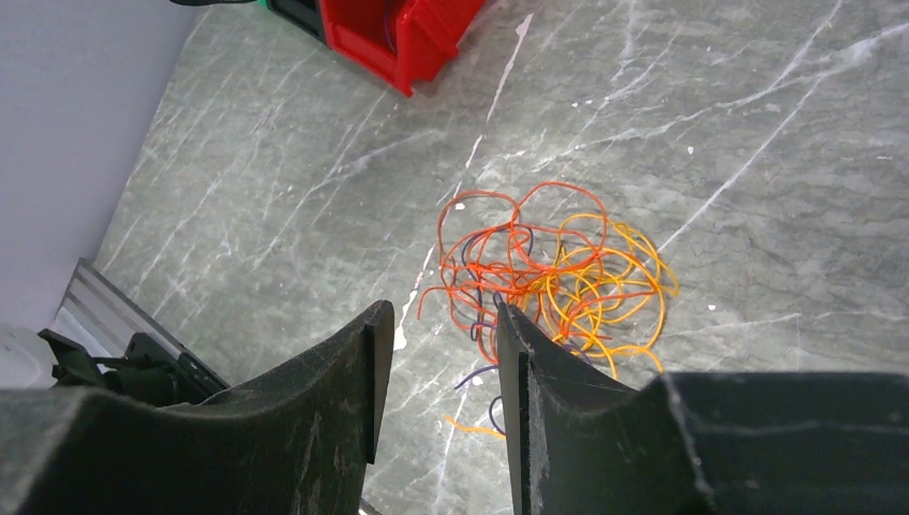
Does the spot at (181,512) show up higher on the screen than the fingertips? No.
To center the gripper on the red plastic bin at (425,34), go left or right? Should be left.
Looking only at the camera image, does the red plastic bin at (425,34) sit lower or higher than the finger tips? In the camera image, the red plastic bin at (425,34) appears higher than the finger tips.
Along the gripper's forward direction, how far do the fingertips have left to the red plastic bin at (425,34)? Looks like 30.8 centimetres.
